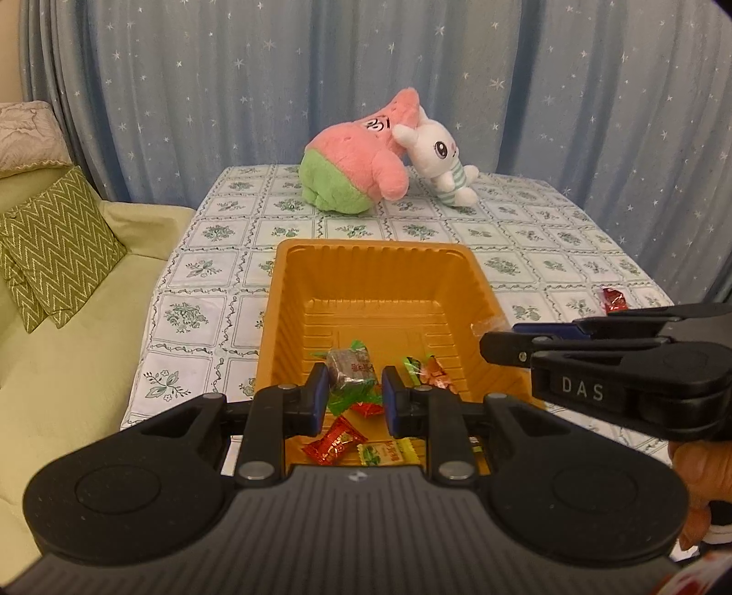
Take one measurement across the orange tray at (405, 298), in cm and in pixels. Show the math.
Real size ~ 13.5 cm
Edge pixels: (398, 369), (406, 242)
Apparent size = sqrt((406 - 398)**2 + (369 - 242)**2) = 127 px
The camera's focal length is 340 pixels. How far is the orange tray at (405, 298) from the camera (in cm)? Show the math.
Depth = focal length * real size / apparent size = 340 * 13.5 / 127 = 36.1 cm
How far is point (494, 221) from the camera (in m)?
0.554
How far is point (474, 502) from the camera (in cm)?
5.0
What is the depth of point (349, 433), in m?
0.250
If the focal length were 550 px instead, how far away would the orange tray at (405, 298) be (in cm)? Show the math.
Depth = focal length * real size / apparent size = 550 * 13.5 / 127 = 58.5 cm
